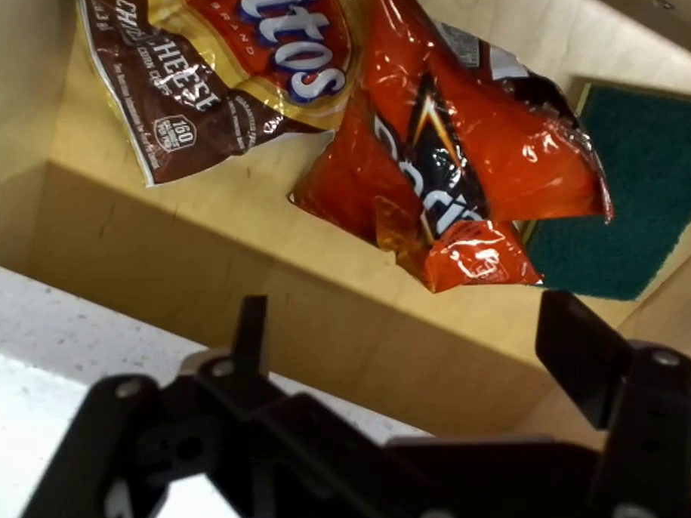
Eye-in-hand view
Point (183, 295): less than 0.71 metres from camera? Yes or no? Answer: Yes
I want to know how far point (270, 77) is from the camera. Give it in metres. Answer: 0.239
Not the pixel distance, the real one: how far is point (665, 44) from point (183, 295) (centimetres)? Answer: 27.1
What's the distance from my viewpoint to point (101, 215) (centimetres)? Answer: 29.5
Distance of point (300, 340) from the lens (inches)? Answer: 13.2
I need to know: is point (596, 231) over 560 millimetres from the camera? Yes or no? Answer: No
